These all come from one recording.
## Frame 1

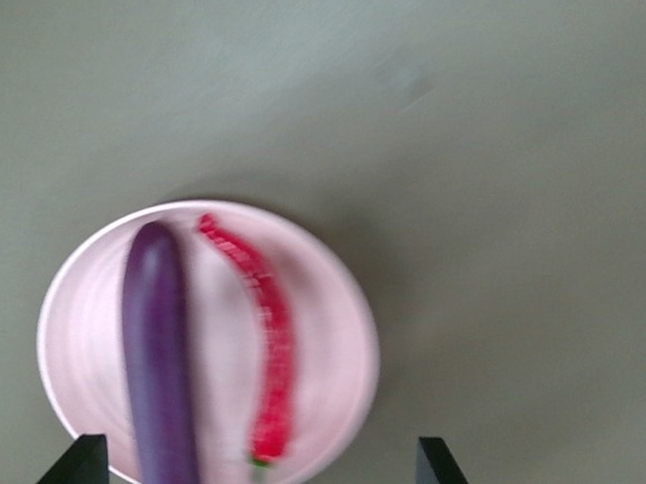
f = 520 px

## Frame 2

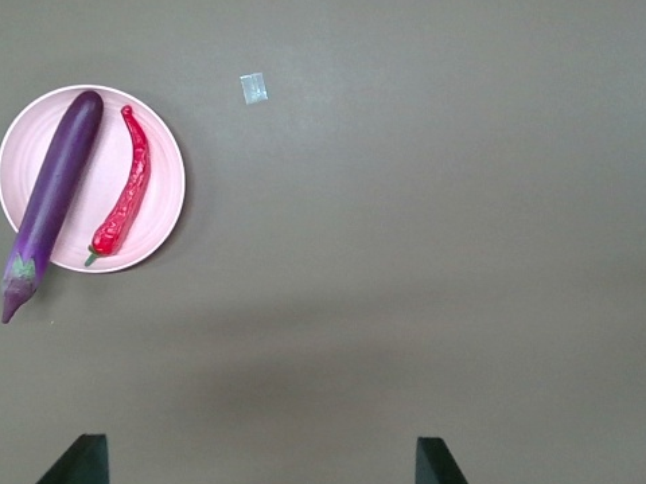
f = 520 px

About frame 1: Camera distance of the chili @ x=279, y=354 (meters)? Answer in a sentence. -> The photo places the chili @ x=279, y=354 at a depth of 0.31 meters.
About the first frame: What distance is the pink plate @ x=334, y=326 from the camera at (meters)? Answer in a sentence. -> The distance from the camera to the pink plate @ x=334, y=326 is 0.31 meters.
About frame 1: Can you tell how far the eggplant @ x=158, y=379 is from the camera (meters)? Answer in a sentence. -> From where the picture was taken, the eggplant @ x=158, y=379 is about 0.28 meters away.
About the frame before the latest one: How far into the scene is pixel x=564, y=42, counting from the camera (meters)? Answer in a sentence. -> Relative to the camera, pixel x=564, y=42 sits at a depth of 0.29 meters.
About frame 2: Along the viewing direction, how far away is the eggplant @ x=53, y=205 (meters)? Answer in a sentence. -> The estimated depth of the eggplant @ x=53, y=205 from the camera is 0.51 meters.
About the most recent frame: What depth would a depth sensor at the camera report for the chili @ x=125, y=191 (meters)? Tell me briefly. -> Measured from the camera, the chili @ x=125, y=191 is 0.55 meters away.
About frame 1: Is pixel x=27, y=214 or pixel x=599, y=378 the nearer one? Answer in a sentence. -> Measured from the camera, the closer of pixel x=27, y=214 and pixel x=599, y=378 is pixel x=27, y=214.
